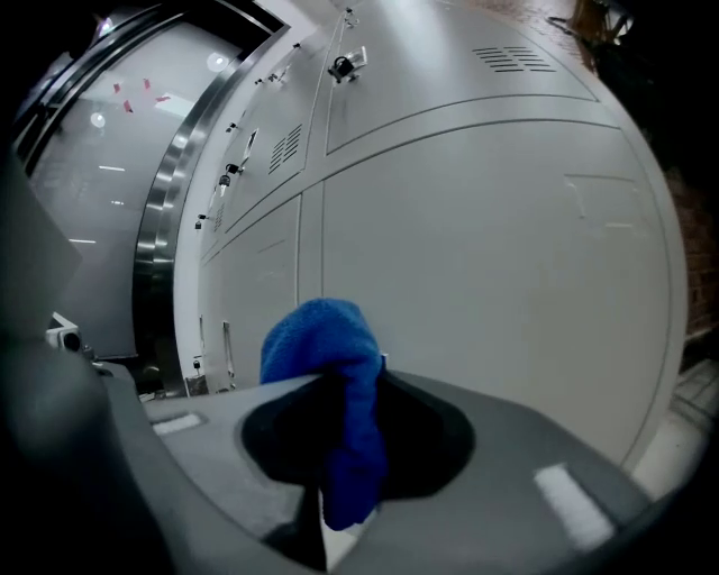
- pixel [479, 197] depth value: 8.0 centimeters
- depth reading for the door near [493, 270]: 7.6 centimeters
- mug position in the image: Not visible
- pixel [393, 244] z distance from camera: 10.7 centimeters
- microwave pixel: No microwave in view
